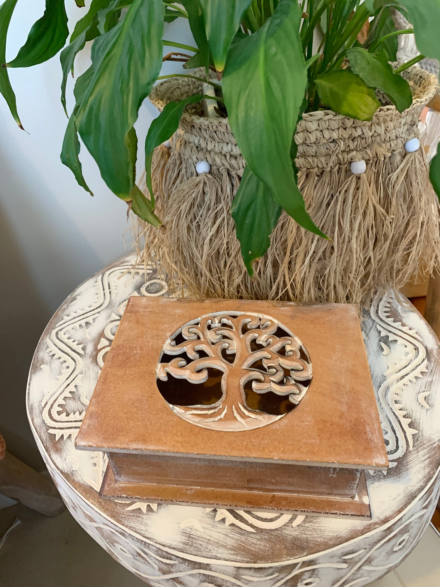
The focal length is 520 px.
**Question:** Find the distance between the circular carved medallion and the camera.
(A) 1422 mm
(B) 417 mm
(C) 226 mm
(D) 770 mm
**Answer:** B

**Question:** So how far away from us is the carved wooden box at (237, 407) in this picture?
(A) 228 mm
(B) 391 mm
**Answer:** B

**Question:** As seen in the photo, which lies farther from the camera: pixel (257, 70) or pixel (395, 490)?
(A) pixel (257, 70)
(B) pixel (395, 490)
**Answer:** B

**Question:** How far from the camera would you say the box base is?
(A) 189 mm
(B) 392 mm
**Answer:** B

**Question:** please estimate depth for pixel (394, 372)
(A) 896 mm
(B) 479 mm
(C) 256 mm
(D) 137 mm
**Answer:** B

**Question:** From the camera, how far is pixel (350, 91)?
(A) 396 mm
(B) 763 mm
**Answer:** A

**Question:** Estimate how far the circular carved medallion at (233, 371) lies from the carved wooden box at (237, 407) in the physical scene.
(A) 71 mm
(B) 34 mm
**Answer:** B

